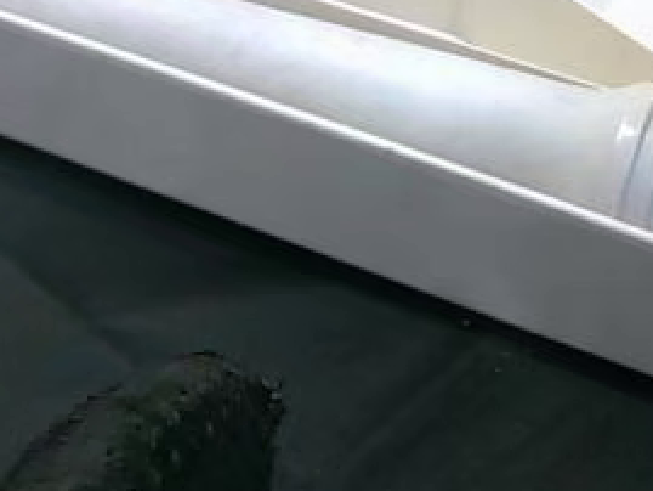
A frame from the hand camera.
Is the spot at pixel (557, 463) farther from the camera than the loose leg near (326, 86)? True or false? False
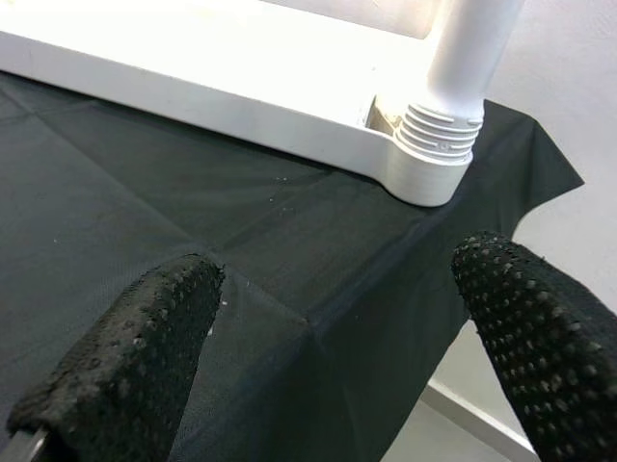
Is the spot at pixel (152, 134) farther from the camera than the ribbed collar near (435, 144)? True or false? True
